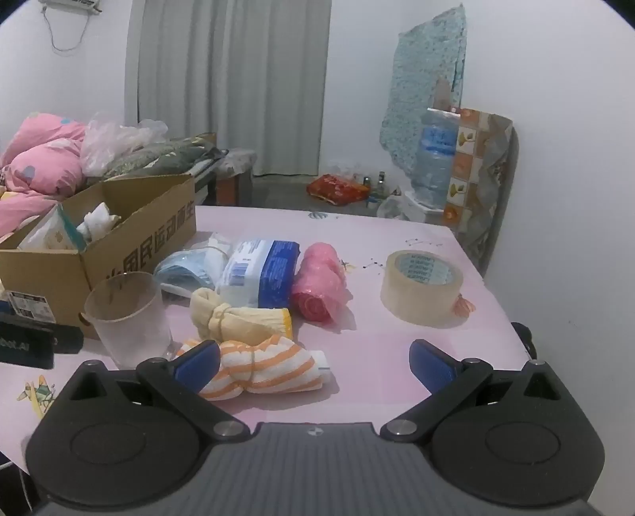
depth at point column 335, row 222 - 57 centimeters
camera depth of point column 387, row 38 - 189 centimeters
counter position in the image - column 397, row 357
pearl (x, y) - not in this picture
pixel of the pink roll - column 320, row 280
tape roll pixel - column 421, row 286
